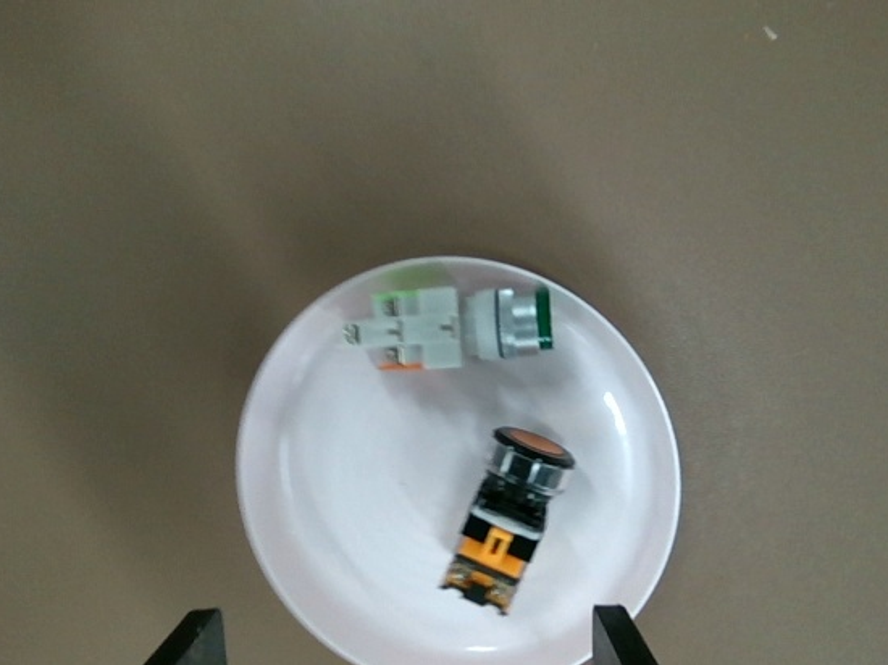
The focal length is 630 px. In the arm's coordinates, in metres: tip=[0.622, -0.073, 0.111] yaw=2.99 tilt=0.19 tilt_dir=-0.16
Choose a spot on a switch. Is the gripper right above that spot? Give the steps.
Switch: pixel (509, 520)
Where the gripper would land: (458, 520)
Offset right in the picture ~ 0.019 m
Offset up in the picture ~ 0.002 m
Picture right, in the arm's axes = (cos(yaw), sin(yaw)) = (cos(2.99), sin(2.99)) = (-0.989, 0.151)
Picture up, in the arm's axes = (-sin(yaw), cos(yaw)) = (-0.151, -0.989)
Move = offset right * picture right + offset up * picture up = 0.019 * (-0.989, 0.151) + 0.002 * (-0.151, -0.989) = (-0.019, 0.001) m
New position = tip + move = (0.622, -0.073) + (-0.019, 0.001) = (0.603, -0.072) m
Length of the move = sqrt((-0.019)**2 + 0.001**2) = 0.019 m
Lined up (within 0.02 m)? 0.019 < 0.02, so yes
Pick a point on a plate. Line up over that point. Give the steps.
Plate: pixel (302, 483)
Where the gripper would land: (458, 520)
Offset right in the picture ~ -0.078 m
Offset up in the picture ~ 0.004 m
Picture right, in the arm's axes = (cos(yaw), sin(yaw)) = (cos(2.99), sin(2.99)) = (-0.989, 0.151)
Picture up, in the arm's axes = (-sin(yaw), cos(yaw)) = (-0.151, -0.989)
Move = offset right * picture right + offset up * picture up = -0.078 * (-0.989, 0.151) + 0.004 * (-0.151, -0.989) = (0.077, -0.016) m
New position = tip + move = (0.622, -0.073) + (0.077, -0.016) = (0.699, -0.089) m
Length of the move = sqrt(0.077**2 + (-0.016)**2) = 0.079 m
Lined up before moving (within 0.02 m)? 0.079 >= 0.02, so no
